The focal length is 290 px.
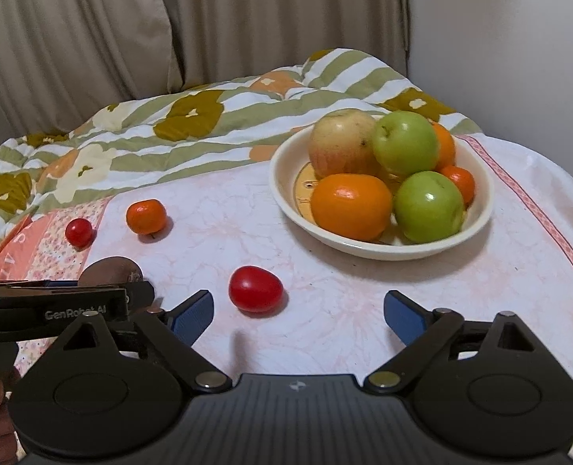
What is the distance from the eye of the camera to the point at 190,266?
22.8 centimetres

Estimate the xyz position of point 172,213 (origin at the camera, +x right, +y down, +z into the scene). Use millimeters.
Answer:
(-114, -19, 279)

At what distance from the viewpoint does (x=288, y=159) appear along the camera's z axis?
0.273 meters

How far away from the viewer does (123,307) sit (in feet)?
0.446

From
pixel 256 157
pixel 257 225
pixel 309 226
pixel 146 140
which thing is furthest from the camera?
pixel 146 140

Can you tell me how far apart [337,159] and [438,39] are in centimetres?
109.4

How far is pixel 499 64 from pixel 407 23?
577mm

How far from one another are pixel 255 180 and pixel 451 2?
106.0 centimetres

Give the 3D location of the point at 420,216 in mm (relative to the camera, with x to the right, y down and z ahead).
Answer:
(88, -10, 180)

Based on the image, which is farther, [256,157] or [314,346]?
[256,157]

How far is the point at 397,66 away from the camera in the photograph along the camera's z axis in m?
1.167

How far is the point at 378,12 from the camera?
101.4 cm

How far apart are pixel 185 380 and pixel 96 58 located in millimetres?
1428

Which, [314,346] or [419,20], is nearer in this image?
[314,346]

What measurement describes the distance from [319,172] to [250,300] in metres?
0.131

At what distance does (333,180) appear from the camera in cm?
20.0

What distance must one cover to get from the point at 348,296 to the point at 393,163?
0.101 m

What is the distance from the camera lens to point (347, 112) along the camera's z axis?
0.784 feet

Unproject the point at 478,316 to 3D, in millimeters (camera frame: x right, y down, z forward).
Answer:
(130, 58, 164)

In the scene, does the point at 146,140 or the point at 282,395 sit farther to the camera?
the point at 146,140

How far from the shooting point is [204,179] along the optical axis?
31.0cm

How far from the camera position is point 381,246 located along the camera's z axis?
173mm

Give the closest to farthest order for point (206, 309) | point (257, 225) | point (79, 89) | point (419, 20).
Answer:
point (206, 309) < point (257, 225) < point (419, 20) < point (79, 89)
